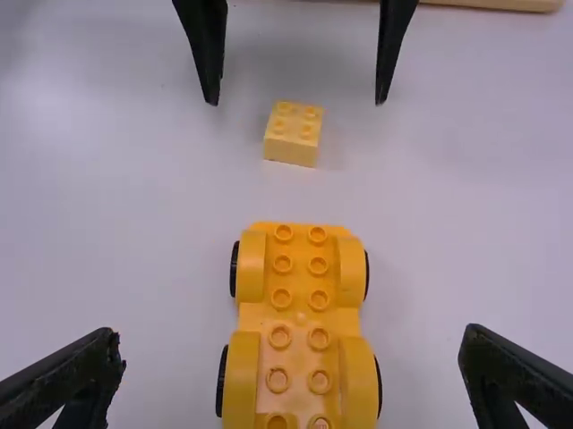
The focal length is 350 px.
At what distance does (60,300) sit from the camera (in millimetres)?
165

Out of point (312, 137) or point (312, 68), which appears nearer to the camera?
point (312, 137)

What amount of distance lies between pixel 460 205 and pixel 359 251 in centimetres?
9.7

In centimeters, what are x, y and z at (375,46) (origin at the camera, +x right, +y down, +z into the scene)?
(7.6, -14.9, 30.0)

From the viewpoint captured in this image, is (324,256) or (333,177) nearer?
(324,256)

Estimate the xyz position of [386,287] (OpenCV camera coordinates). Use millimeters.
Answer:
(51, 35, 180)

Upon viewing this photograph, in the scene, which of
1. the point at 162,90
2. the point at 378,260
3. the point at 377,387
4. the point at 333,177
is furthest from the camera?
the point at 162,90

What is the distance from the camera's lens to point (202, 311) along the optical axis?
167 mm

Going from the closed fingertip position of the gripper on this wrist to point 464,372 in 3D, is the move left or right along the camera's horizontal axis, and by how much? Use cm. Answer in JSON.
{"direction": "right", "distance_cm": 4.7}

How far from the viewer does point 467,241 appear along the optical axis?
0.199m

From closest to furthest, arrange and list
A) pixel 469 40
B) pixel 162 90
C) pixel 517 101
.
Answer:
1. pixel 162 90
2. pixel 517 101
3. pixel 469 40

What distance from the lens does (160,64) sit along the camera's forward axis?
0.268 metres

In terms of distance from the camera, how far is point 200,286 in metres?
0.174

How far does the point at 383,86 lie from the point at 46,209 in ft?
0.644

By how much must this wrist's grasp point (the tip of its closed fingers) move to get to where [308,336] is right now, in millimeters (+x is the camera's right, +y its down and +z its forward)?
(8, 12, 45)

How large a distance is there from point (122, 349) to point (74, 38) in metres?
0.256

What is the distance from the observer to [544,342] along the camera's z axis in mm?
170

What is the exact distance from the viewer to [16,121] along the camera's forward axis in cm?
22.7

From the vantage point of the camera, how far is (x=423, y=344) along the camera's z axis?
0.543 ft

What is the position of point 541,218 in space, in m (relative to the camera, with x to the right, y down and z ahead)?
(0.155, 0.000, 0.212)

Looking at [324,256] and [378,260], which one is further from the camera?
[378,260]

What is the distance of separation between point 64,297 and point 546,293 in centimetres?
24.5

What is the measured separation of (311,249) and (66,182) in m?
0.149

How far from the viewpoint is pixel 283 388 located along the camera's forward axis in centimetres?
12.8

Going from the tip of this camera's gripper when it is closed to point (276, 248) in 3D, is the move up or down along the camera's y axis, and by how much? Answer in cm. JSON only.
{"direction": "up", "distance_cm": 2.1}

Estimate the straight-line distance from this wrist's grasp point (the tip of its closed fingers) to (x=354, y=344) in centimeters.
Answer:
5.1

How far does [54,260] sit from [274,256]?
114mm
